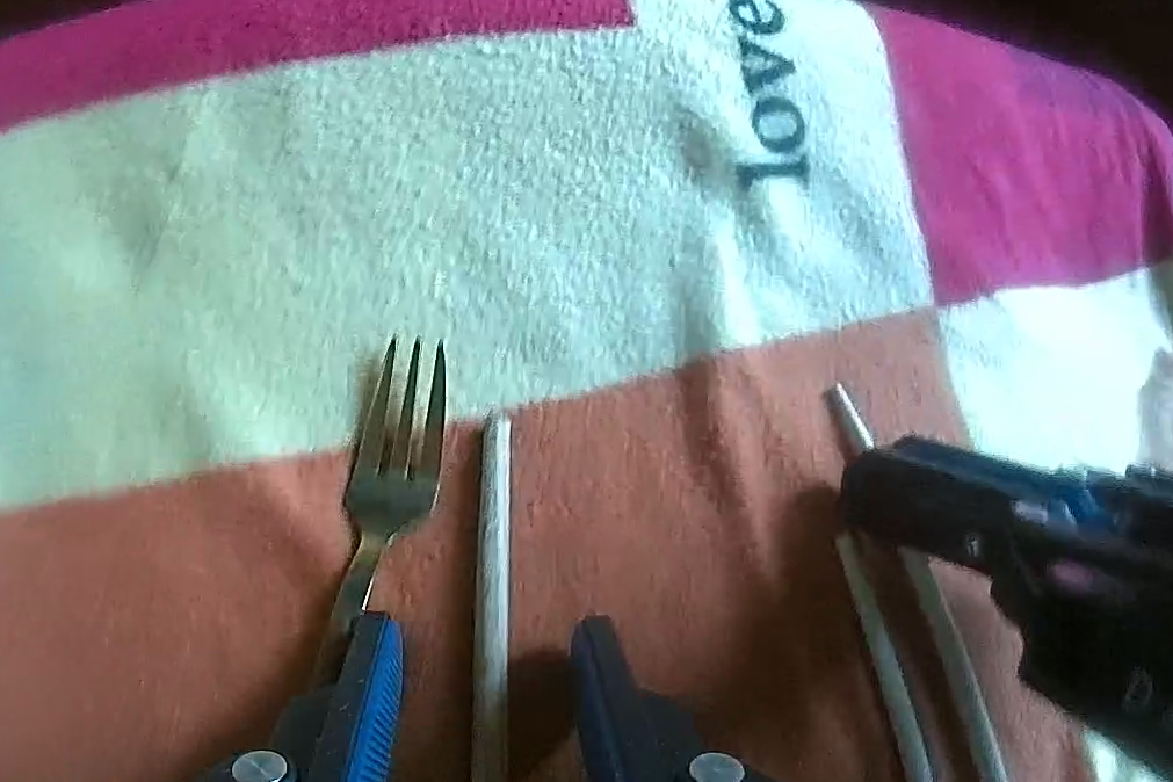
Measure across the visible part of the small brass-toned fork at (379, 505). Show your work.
Physical size ≈ 1.6 cm
Endpoints: (345, 497), (426, 517)
Size in pixels = √((426 − 345)² + (517 − 497)²) = 83 px
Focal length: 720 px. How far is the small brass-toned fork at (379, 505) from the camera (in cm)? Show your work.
Distance from the camera = focal length × physical size / size in pixels = 720 × 1.6 / 83 = 13.9 cm
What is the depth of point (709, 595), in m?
0.138
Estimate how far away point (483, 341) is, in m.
0.150
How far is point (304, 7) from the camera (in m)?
0.130
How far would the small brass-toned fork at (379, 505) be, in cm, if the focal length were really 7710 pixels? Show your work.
Distance from the camera = focal length × physical size / size in pixels = 7710 × 1.6 / 83 = 148.6 cm
